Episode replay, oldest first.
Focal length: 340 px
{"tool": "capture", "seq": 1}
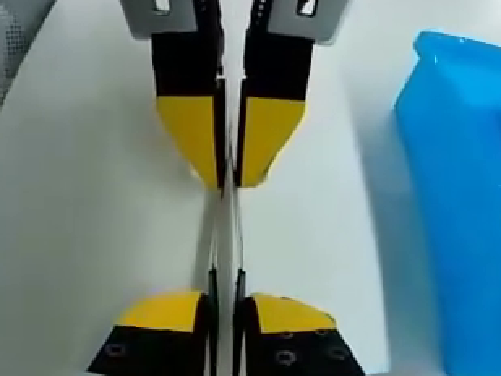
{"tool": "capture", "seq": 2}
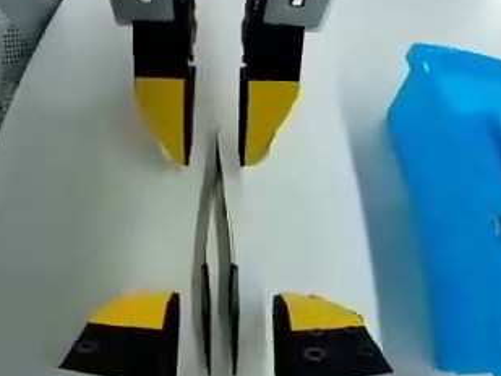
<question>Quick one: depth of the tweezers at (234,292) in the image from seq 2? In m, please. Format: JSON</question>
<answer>{"result_m": 0.141}</answer>
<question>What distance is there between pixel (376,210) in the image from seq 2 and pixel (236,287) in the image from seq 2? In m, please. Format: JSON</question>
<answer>{"result_m": 0.081}</answer>
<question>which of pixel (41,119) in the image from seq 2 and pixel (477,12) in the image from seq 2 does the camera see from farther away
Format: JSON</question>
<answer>{"result": "pixel (477,12) in the image from seq 2"}</answer>
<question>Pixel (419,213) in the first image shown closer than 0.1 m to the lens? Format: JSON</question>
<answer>{"result": false}</answer>
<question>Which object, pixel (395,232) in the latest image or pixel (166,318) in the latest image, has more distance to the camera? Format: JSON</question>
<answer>{"result": "pixel (395,232) in the latest image"}</answer>
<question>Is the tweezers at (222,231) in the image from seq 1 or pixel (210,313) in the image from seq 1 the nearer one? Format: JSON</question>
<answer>{"result": "pixel (210,313) in the image from seq 1"}</answer>
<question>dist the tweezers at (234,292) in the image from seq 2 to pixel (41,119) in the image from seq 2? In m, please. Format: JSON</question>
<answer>{"result_m": 0.142}</answer>
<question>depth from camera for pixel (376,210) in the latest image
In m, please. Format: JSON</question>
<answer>{"result_m": 0.168}</answer>
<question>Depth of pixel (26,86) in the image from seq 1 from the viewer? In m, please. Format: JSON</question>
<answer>{"result_m": 0.168}</answer>
